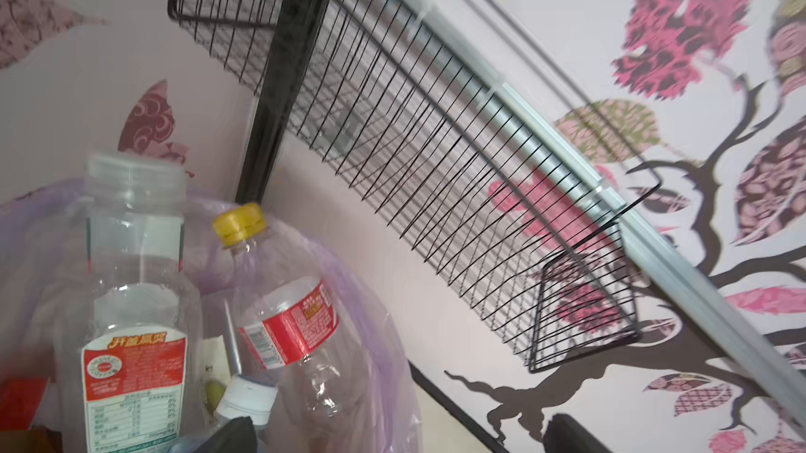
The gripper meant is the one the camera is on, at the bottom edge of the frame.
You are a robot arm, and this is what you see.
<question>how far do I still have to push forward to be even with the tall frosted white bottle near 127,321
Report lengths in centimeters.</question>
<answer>Around 7.0cm</answer>
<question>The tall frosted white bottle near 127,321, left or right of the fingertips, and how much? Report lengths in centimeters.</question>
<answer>13.9cm left</answer>
